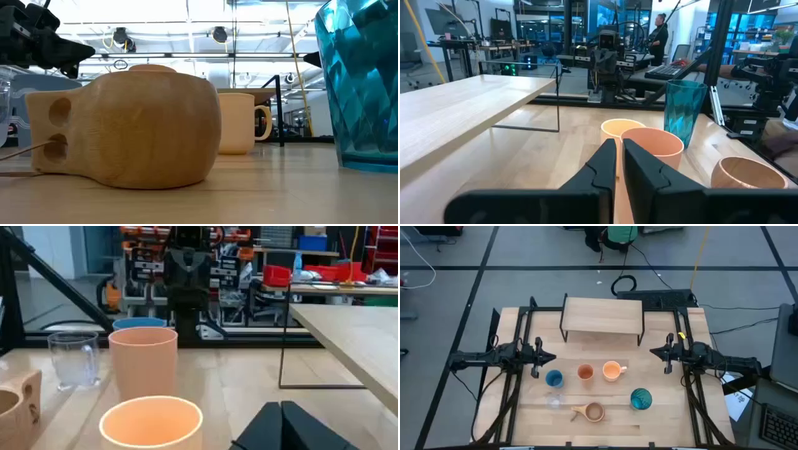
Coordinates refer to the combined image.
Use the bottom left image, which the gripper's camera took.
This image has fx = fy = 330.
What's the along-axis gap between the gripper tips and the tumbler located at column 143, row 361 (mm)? 233mm
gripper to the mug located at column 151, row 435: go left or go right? left
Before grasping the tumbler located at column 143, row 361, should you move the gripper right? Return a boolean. false
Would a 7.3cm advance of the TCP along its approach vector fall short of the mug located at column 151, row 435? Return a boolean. true
